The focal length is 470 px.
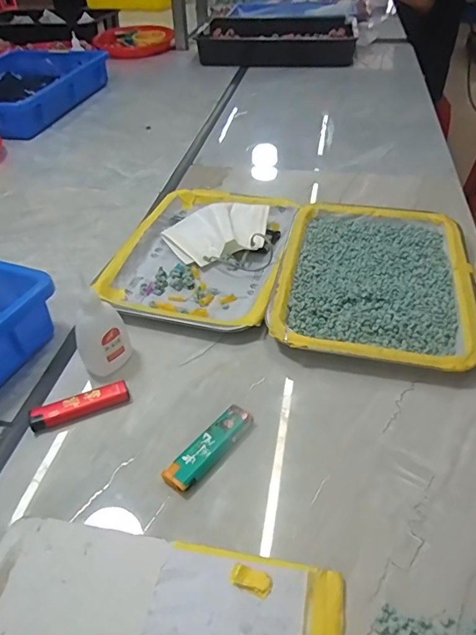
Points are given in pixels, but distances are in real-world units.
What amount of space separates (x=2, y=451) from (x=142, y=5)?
224.3cm

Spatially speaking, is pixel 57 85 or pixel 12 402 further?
pixel 57 85

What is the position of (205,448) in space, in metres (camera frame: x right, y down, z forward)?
(-0.024, 0.096, 0.346)

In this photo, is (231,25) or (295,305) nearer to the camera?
(295,305)

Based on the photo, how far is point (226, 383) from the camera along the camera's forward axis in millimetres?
406

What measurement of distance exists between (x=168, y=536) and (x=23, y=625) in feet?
0.302

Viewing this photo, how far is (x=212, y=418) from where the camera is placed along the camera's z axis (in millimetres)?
378

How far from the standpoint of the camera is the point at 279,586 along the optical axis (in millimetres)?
279

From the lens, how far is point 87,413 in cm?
37.8

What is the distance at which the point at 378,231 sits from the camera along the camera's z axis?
0.557m

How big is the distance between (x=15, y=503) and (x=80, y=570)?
7.5 cm

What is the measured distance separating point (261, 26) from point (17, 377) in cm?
130.3

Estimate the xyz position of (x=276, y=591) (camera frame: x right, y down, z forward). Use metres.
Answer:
(0.023, 0.161, 0.277)

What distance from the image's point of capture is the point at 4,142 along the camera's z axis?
0.844 m

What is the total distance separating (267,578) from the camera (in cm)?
28.1

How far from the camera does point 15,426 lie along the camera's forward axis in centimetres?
37.9

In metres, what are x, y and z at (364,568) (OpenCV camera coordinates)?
(0.078, 0.155, 0.290)

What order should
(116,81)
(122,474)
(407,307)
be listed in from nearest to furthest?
(122,474) < (407,307) < (116,81)

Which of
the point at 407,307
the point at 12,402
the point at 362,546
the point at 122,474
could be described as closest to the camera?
the point at 362,546

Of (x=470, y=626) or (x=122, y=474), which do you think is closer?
(x=470, y=626)

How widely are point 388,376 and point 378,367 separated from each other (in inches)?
0.43

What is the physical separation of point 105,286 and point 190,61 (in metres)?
1.008

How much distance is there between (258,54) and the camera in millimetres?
1170
